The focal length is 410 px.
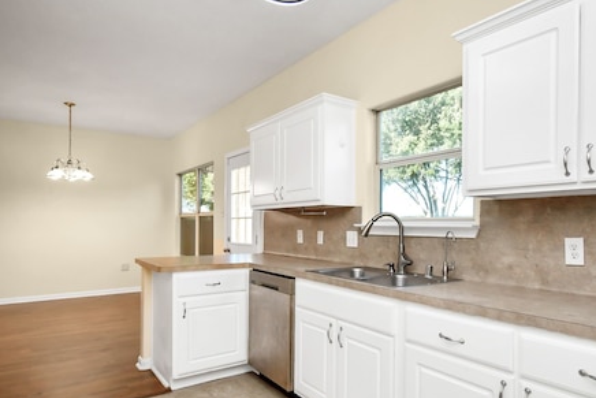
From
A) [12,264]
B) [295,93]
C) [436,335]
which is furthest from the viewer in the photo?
[12,264]

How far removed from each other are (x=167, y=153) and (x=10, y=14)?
4.25 m

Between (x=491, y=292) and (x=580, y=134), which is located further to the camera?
(x=491, y=292)

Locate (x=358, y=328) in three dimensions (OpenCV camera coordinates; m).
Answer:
(0.31, 0.66, 2.04)

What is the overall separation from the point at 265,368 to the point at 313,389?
0.56m

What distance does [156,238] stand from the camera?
7033 mm

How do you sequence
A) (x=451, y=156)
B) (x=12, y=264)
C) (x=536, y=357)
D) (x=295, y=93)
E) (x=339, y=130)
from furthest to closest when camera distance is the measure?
(x=12, y=264) → (x=295, y=93) → (x=339, y=130) → (x=451, y=156) → (x=536, y=357)

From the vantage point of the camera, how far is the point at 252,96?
4.60 metres

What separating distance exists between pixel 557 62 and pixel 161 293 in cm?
274

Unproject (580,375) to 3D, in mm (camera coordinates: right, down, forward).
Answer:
(851, 532, 1186)

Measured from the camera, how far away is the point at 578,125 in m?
1.50

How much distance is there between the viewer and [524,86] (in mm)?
1681

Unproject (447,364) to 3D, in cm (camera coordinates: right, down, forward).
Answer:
(60, 66, 158)

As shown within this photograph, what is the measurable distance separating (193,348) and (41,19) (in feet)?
8.48

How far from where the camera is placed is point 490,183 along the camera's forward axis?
5.84ft

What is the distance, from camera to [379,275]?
257cm

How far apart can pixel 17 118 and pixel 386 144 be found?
17.9 ft

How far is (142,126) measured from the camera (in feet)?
20.6

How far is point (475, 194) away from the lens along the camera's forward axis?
1867 mm

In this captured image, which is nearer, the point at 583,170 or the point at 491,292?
the point at 583,170

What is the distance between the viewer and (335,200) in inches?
115

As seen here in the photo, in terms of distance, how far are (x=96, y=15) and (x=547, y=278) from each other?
129 inches

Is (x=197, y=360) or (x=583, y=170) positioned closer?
(x=583, y=170)
